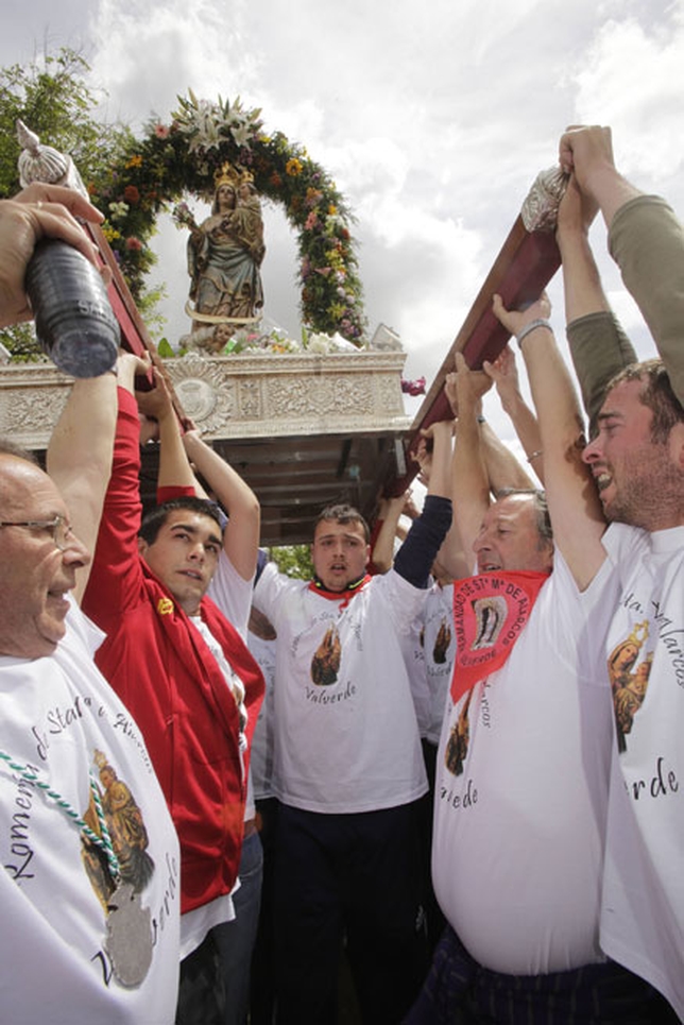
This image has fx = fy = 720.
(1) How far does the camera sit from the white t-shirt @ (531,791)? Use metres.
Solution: Approximately 1.0 m.
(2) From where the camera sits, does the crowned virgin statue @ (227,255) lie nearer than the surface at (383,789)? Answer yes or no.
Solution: No
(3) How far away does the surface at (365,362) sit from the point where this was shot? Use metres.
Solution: I'd estimate 2.4 m.
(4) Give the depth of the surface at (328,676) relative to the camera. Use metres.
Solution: The depth is 1.7 m.
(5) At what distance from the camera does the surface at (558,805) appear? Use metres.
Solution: 1.0 m or so.
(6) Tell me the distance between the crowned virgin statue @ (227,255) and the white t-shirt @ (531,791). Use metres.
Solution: My estimate is 3.3 m.
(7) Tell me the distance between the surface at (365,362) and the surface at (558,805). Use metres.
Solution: ~1.7 m
